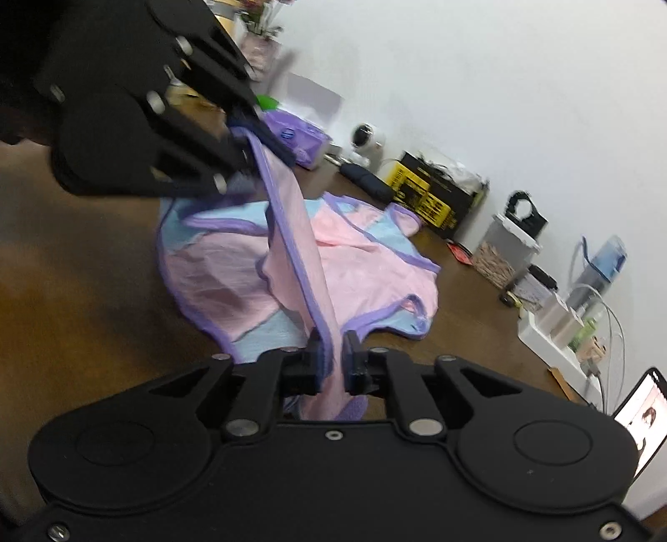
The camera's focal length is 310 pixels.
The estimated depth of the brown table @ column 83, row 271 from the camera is 17.0cm.
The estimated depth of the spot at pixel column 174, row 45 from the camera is 11.2cm.
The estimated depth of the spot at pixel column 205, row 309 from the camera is 18.9cm.
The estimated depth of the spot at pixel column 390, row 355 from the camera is 9.6cm.
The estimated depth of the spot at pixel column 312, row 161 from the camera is 58.2cm.
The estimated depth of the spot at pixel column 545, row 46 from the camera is 47.4cm.
